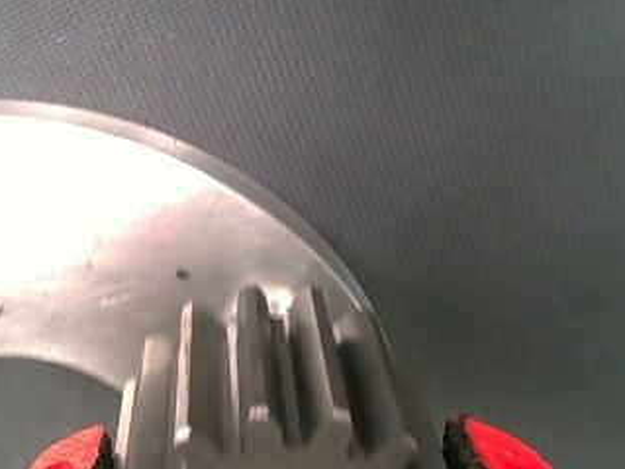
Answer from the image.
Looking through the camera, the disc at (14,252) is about 11.6 cm away.
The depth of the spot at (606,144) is 12.1 cm.
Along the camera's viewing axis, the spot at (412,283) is 13.0 cm out.
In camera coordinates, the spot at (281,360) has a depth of 9.2 cm.
